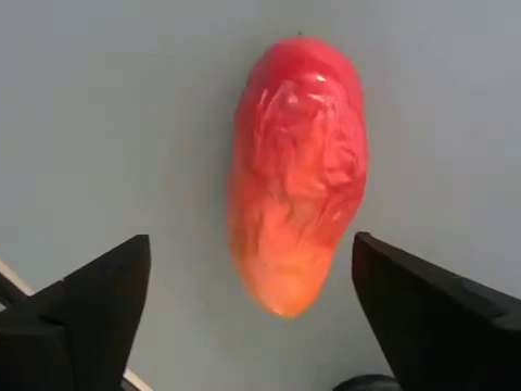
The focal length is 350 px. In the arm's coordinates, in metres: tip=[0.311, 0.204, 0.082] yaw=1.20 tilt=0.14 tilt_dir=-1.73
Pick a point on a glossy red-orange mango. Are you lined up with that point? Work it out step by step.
Glossy red-orange mango: at (297, 217)
Where the gripper would land: (264, 202)
Error right in the image ≈ 0.014 m
Error up in the image ≈ -0.005 m
Image right, in the arm's axes = (cos(yaw), sin(yaw)) = (cos(1.20), sin(1.20)) = (0.362, 0.932)
Image up, in the arm's axes = (-sin(yaw), cos(yaw)) = (-0.932, 0.362)
Move = error right × image right + error up × image up = 0.014 × (0.362, 0.932) + (-0.005) × (-0.932, 0.362) = (0.010, 0.011) m
Goal = tip + move = (0.311, 0.204) + (0.010, 0.011) = (0.321, 0.215) m
Length of the move = √(0.010² + 0.011²) = 0.015 m
Lined up (within 0.02 m)? 0.015 < 0.02, so yes
